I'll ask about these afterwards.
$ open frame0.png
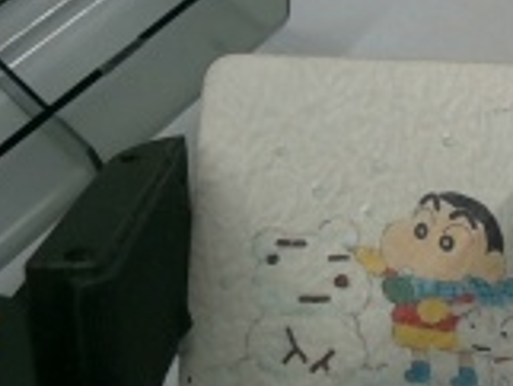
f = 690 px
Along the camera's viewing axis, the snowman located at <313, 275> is 89 millimeters out.
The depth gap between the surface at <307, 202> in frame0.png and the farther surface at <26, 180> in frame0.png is 47 millimeters.
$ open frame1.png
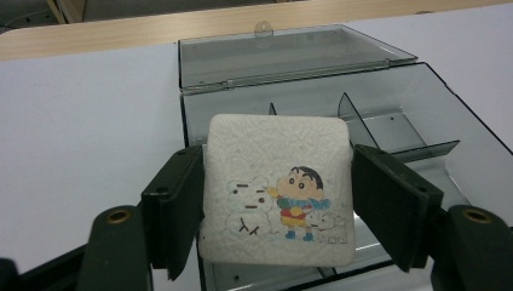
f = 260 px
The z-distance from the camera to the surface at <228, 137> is 94 millimeters.
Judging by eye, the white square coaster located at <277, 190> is 89 millimeters from the camera.
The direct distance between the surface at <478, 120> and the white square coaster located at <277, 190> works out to 153 millimeters.
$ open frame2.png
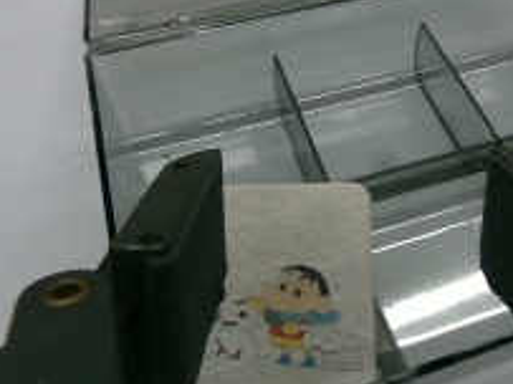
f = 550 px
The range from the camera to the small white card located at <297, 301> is 147 millimeters.
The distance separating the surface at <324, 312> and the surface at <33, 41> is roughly 182 millimeters.
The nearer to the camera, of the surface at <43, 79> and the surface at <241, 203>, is the surface at <241, 203>.
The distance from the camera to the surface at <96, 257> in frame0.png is 68 millimeters.
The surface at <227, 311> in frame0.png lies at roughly 90 millimeters from the camera.
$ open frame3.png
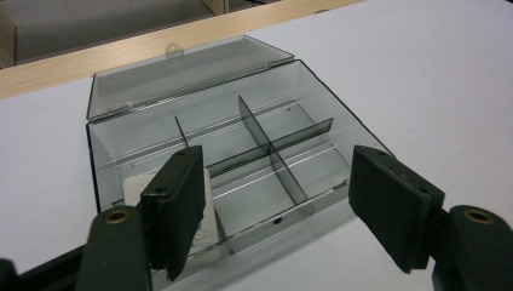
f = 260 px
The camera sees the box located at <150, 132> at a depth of 225 millimeters.
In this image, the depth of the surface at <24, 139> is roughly 236 millimeters.
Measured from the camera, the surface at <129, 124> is 210 millimeters away.
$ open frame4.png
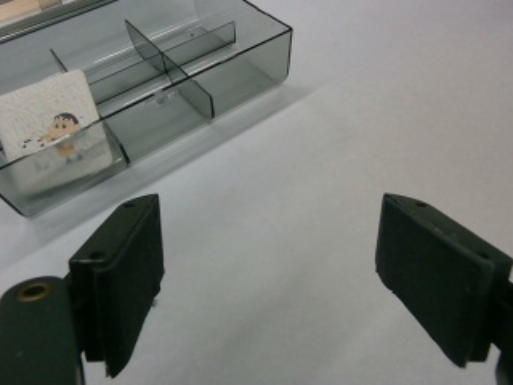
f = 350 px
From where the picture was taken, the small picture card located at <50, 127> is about 188 millimeters away.
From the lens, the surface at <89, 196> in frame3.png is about 203 millimeters away.
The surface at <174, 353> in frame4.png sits 145 millimeters from the camera.
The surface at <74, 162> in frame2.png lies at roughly 211 millimeters from the camera.
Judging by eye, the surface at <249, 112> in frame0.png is 94 millimeters from the camera.
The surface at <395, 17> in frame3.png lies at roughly 387 millimeters from the camera.
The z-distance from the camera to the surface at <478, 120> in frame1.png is 162 millimeters.
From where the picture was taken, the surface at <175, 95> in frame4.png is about 184 millimeters away.
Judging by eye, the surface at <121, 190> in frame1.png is 175 millimeters from the camera.
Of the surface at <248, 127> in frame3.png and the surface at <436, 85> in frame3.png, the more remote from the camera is the surface at <436, 85> in frame3.png.
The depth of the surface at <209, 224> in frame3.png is 166 millimeters.
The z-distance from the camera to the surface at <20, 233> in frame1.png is 156 millimeters.
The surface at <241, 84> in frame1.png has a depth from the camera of 177 millimeters.
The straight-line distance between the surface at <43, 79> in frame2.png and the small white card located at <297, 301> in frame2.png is 152 millimeters.
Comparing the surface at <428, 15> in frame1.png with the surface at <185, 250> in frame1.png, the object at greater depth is the surface at <428, 15> in frame1.png.
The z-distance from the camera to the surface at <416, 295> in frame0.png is 87 millimeters.
